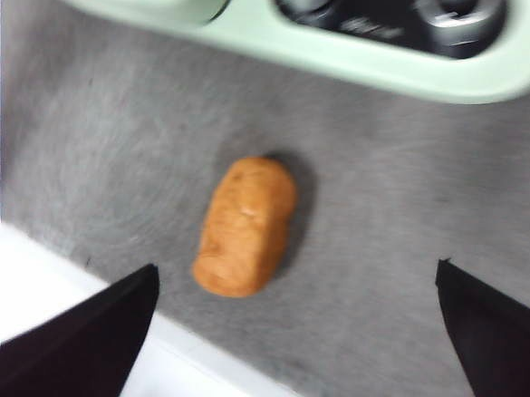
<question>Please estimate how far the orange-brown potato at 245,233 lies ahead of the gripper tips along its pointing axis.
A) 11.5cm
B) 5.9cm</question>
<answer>A</answer>
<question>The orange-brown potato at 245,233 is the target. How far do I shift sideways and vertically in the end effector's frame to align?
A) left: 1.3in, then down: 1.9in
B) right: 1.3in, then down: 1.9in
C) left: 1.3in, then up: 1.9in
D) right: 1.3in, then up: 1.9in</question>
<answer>A</answer>
